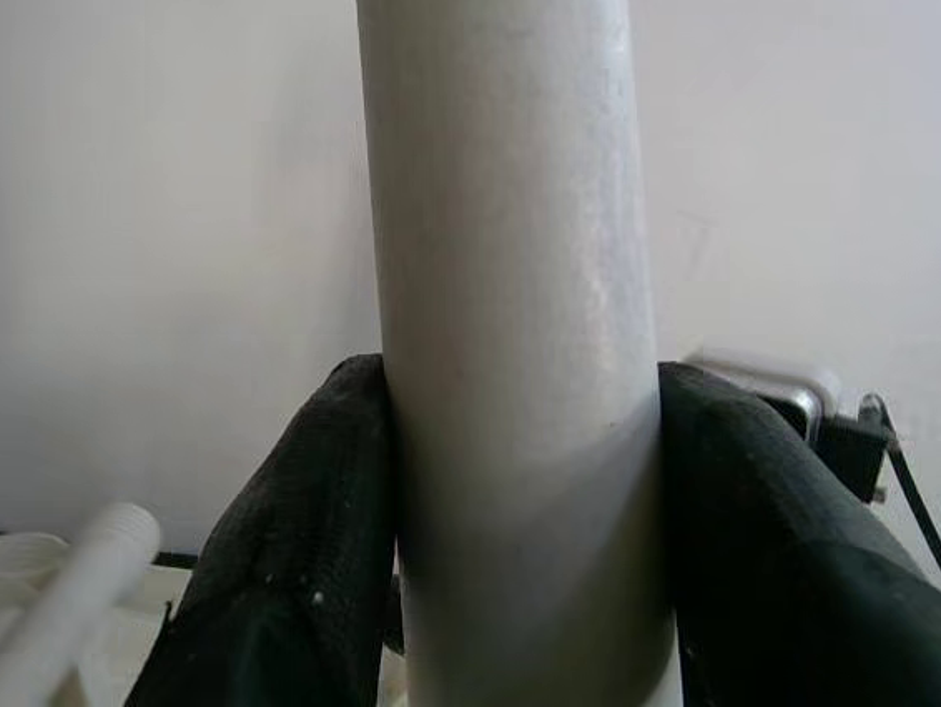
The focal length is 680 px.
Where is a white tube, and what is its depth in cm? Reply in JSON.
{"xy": [499, 79], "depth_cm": 7.2}
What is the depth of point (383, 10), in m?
0.077
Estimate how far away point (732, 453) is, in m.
0.069
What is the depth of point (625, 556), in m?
0.076
